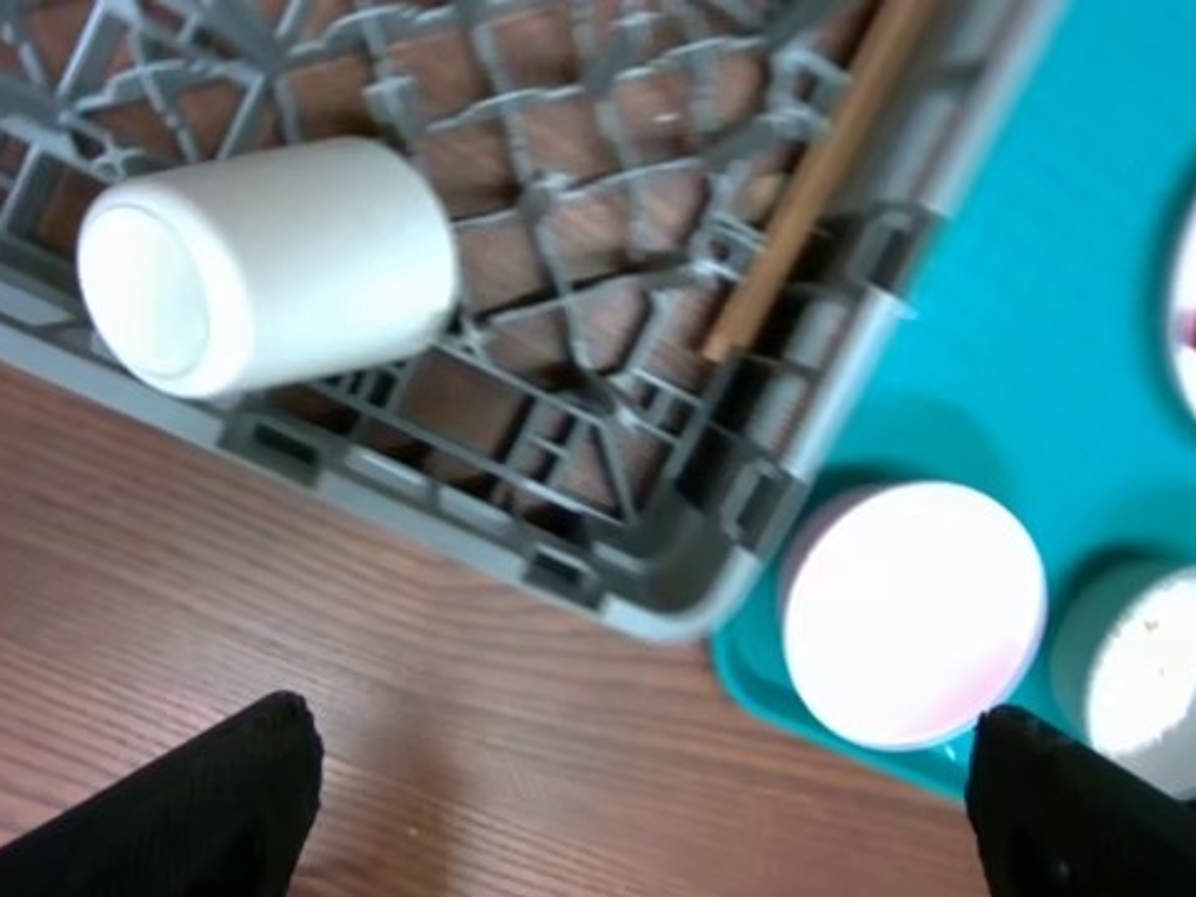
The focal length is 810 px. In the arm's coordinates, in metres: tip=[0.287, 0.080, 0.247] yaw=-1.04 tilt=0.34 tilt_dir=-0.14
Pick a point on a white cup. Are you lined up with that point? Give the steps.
White cup: at (265, 260)
Spot straight below the gripper: (514, 416)
Offset right in the picture ≈ -0.070 m
Offset up in the picture ≈ 0.058 m
Picture right, in the arm's axes = (cos(yaw), sin(yaw)) = (cos(-1.04), sin(-1.04)) = (0.506, -0.862)
Picture up, in the arm's axes = (-sin(yaw), cos(yaw)) = (0.862, 0.506)
Move = offset right × picture right + offset up × picture up = -0.070 × (0.506, -0.862) + 0.058 × (0.862, 0.506) = (0.015, 0.090) m
New position = tip + move = (0.287, 0.080) + (0.015, 0.090) = (0.302, 0.170) m
Distance to move = √(0.015² + 0.090²) = 0.091 m
Lined up (within 0.02 m)? 0.091 ≥ 0.02, so no
